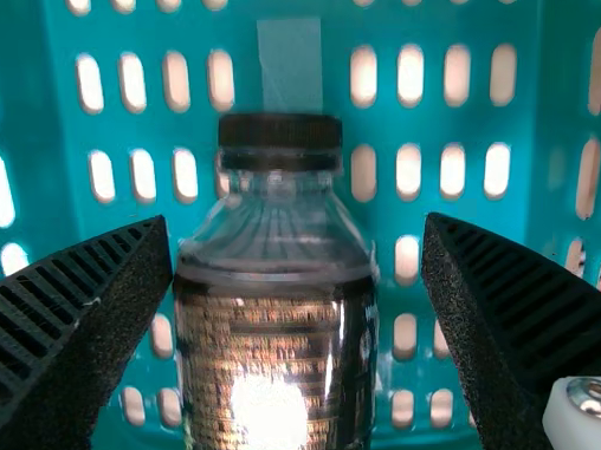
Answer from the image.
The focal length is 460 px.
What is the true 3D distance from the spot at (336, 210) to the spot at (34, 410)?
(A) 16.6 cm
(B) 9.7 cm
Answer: (B) 9.7 cm
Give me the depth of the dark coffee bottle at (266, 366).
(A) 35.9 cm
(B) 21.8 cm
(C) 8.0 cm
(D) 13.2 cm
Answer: (D) 13.2 cm
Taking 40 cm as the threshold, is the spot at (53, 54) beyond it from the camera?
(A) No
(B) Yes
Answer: (A) No
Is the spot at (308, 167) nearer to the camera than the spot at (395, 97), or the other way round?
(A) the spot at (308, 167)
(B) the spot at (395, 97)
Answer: (A) the spot at (308, 167)
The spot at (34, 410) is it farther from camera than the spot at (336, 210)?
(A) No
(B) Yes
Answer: (A) No
